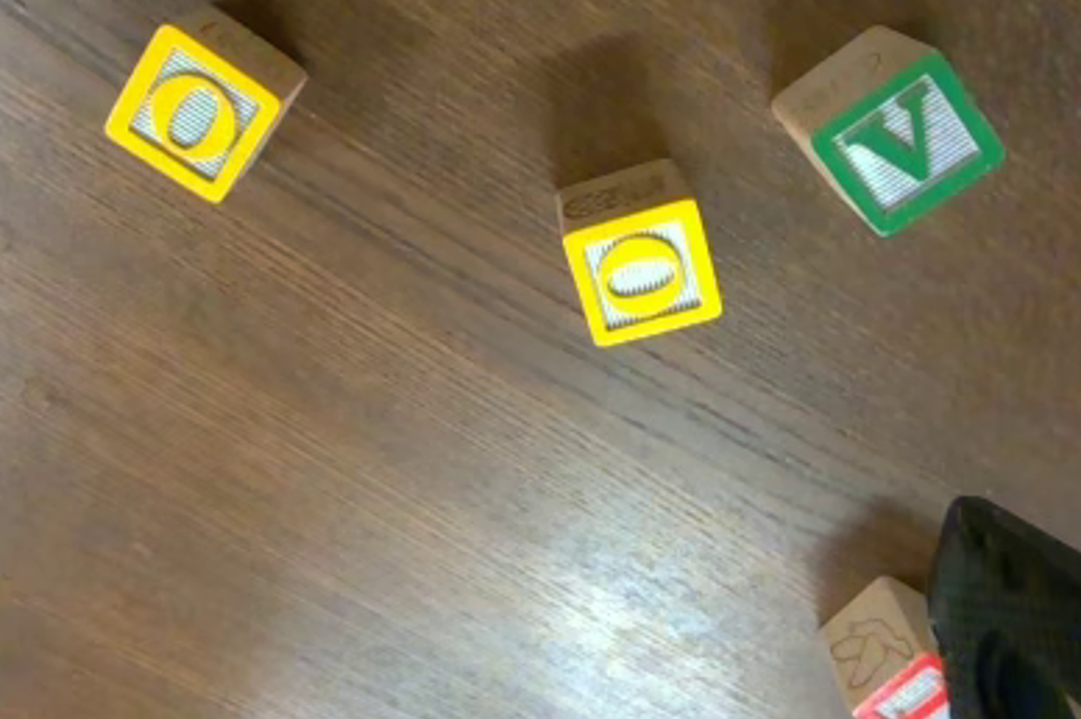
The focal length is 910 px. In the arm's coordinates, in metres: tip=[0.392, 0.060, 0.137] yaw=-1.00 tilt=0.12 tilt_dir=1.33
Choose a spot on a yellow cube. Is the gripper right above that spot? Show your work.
Yellow cube: at (631, 218)
Where the gripper would land: (473, 178)
Error right in the image ≈ 0.035 m
Error up in the image ≈ 0.001 m
Image right, in the arm's axes = (cos(yaw), sin(yaw)) = (cos(-1.00), sin(-1.00)) = (0.540, -0.841)
Image up, in the arm's axes = (-sin(yaw), cos(yaw)) = (0.841, 0.540)
Move = error right × image right + error up × image up = 0.035 × (0.540, -0.841) + 0.001 × (0.841, 0.540) = (0.020, -0.029) m
New position = tip + move = (0.392, 0.060) + (0.020, -0.029) = (0.412, 0.031) m
Distance to move = √(0.020² + (-0.029)²) = 0.035 m
Lined up (within 0.02 m)? 0.035 ≥ 0.02, so no
